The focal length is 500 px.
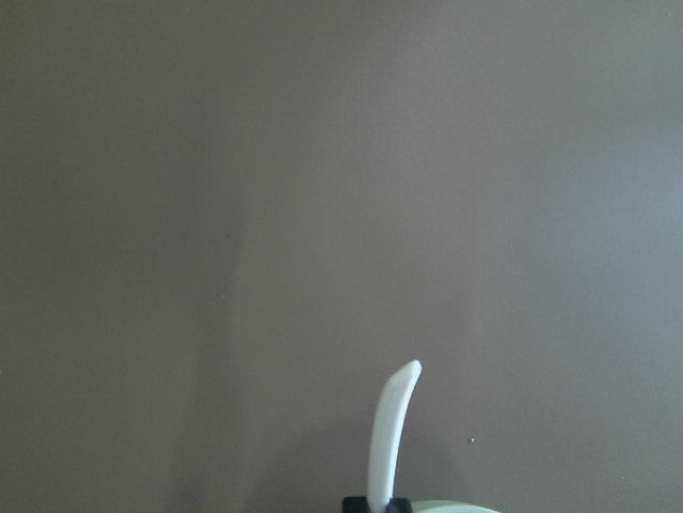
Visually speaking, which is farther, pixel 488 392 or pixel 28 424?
pixel 488 392

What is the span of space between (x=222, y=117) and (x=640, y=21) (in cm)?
32.0

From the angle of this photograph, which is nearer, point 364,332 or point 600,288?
point 364,332

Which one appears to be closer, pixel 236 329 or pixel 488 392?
pixel 236 329

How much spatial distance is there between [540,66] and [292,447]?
0.949 ft

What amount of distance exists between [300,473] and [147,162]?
0.18 metres

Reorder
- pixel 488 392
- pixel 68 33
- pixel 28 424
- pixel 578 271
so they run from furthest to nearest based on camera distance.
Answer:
pixel 578 271, pixel 488 392, pixel 68 33, pixel 28 424

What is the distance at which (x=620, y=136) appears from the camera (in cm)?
34.8

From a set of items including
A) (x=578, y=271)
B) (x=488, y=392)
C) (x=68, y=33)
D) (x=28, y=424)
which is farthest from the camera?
(x=578, y=271)

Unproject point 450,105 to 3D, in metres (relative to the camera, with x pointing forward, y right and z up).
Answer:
(0.312, 0.068, 0.097)

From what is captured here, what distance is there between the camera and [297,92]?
284mm

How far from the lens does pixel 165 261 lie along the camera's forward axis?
0.25m

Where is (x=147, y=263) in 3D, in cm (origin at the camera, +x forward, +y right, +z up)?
(25.0, -9.8, -0.2)

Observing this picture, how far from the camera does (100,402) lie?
0.776 ft

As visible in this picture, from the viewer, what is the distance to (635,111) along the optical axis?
14.00 inches

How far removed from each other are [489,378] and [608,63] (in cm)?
24.2

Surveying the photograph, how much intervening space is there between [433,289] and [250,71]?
0.534ft

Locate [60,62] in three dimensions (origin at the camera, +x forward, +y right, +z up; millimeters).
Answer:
(250, -143, 100)

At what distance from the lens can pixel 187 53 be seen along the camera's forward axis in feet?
0.88

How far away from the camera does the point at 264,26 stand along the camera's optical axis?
28.4cm

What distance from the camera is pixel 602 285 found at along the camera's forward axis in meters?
0.33

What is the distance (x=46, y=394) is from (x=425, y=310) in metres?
0.20

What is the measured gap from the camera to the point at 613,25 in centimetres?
36.0
